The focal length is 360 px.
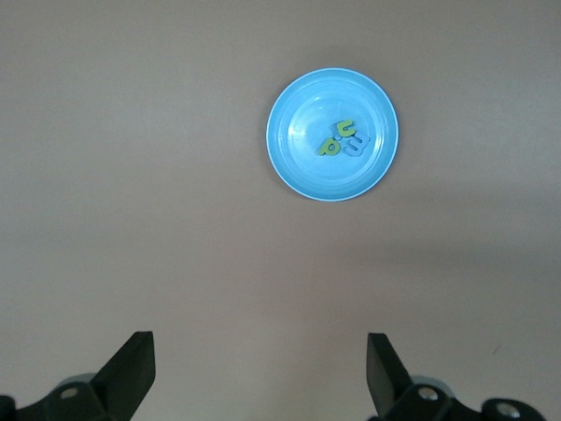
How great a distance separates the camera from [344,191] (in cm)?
57.3

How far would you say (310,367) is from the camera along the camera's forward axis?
2.112ft

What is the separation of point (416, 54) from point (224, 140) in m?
0.325

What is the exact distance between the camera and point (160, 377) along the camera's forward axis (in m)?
0.675

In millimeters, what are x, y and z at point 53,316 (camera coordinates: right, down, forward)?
(-426, 200, 674)

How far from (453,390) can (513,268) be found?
240 millimetres

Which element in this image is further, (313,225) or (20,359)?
(20,359)

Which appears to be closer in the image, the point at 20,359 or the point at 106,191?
the point at 106,191

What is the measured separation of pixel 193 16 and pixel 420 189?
0.449 meters

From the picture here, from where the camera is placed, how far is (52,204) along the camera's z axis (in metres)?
0.638

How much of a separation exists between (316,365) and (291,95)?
0.464 meters

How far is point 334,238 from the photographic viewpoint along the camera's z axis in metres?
0.602

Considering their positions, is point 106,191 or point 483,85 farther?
point 106,191

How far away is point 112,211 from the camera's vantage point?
0.630 metres

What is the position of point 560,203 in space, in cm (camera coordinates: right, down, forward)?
(44.1, -1.2, 56.2)

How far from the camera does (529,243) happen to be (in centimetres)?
57.6

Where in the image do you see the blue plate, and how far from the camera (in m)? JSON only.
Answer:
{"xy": [294, 171], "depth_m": 0.580}

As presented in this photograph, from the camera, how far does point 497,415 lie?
92 millimetres
